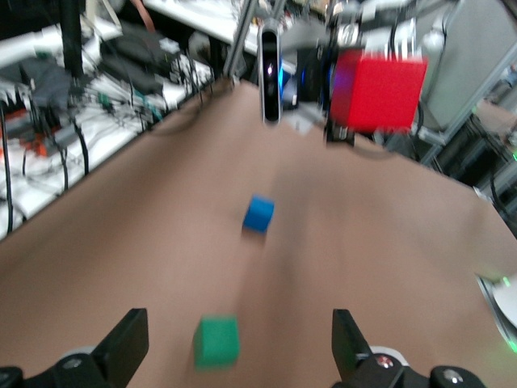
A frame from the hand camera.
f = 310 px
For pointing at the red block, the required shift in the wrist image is up.
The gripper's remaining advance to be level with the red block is eight centimetres.
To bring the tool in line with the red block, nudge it right.
